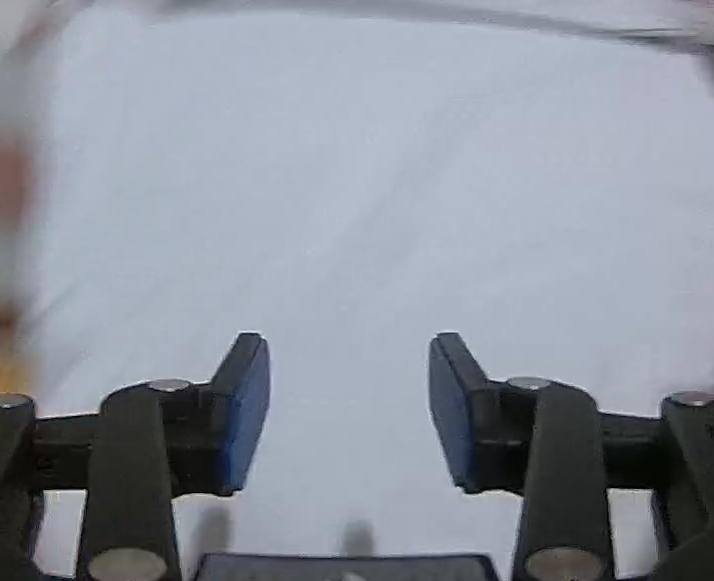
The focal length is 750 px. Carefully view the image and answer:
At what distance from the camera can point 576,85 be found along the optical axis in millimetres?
484

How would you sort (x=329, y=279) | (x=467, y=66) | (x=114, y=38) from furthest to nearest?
1. (x=467, y=66)
2. (x=114, y=38)
3. (x=329, y=279)

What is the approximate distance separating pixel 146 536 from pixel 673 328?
348 millimetres

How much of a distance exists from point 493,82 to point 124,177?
0.244 meters

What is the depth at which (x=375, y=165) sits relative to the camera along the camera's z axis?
37.7 cm

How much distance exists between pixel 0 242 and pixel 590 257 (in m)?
0.287

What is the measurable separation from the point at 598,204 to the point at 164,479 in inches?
14.62

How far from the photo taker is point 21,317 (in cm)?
27.5

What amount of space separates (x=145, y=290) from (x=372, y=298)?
0.097m

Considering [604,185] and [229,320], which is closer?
[229,320]

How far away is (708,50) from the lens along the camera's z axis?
599mm

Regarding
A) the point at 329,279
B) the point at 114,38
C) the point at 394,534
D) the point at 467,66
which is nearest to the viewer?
the point at 394,534

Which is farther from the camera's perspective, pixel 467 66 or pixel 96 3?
pixel 467 66

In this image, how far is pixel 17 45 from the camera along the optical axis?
35.8cm

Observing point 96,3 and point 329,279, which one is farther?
point 96,3

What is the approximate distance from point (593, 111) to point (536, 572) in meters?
0.450

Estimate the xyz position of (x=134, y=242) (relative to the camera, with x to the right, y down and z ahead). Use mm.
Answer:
(-94, -19, 310)

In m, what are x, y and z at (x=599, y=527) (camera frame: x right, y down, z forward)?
(0.025, 0.025, 0.072)

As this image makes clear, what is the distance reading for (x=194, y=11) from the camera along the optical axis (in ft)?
1.361

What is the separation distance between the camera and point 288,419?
0.280m

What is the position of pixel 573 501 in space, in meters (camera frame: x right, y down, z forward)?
(0.023, 0.023, 0.078)

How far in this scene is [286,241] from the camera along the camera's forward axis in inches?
13.10

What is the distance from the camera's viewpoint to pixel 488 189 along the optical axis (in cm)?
39.1
